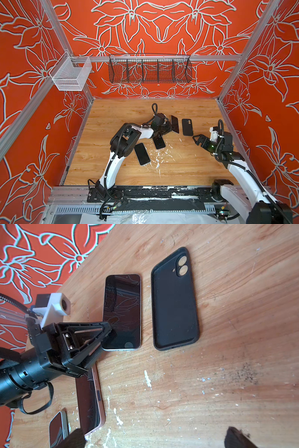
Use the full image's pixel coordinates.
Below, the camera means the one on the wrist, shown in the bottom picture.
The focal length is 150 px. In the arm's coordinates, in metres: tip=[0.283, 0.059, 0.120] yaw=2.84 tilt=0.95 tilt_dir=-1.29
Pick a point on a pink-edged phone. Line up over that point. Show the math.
Pink-edged phone: pixel (89, 403)
Spot straight below the gripper: (207, 417)
Offset right in the image ≈ -0.235 m
Offset up in the image ≈ 0.009 m
Image right, in the arm's axes = (cos(yaw), sin(yaw)) = (cos(2.84), sin(2.84)) = (-0.955, 0.297)
Image up, in the arm's axes = (-sin(yaw), cos(yaw)) = (-0.297, -0.955)
Move = offset right × image right + offset up × image up = -0.235 × (-0.955, 0.297) + 0.009 × (-0.297, -0.955) = (0.222, -0.078) m
Target = tip + move = (0.283, 0.059) + (0.222, -0.078) = (0.505, -0.019) m
Length of the move = √(0.222² + (-0.078)²) = 0.235 m
Lined up to begin with (within 0.02 m)? 0.235 ≥ 0.02, so no
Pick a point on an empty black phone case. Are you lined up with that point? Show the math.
Empty black phone case: pixel (173, 301)
Spot straight below the gripper: (207, 417)
Offset right in the image ≈ -0.034 m
Offset up in the image ≈ 0.158 m
Image right, in the arm's axes = (cos(yaw), sin(yaw)) = (cos(2.84), sin(2.84)) = (-0.955, 0.297)
Image up, in the arm's axes = (-sin(yaw), cos(yaw)) = (-0.297, -0.955)
Move = offset right × image right + offset up × image up = -0.034 × (-0.955, 0.297) + 0.158 × (-0.297, -0.955) = (-0.014, -0.161) m
Target = tip + move = (0.283, 0.059) + (-0.014, -0.161) = (0.269, -0.102) m
Length of the move = √((-0.014)² + (-0.161)²) = 0.162 m
Lined up (within 0.02 m)? 0.162 ≥ 0.02, so no
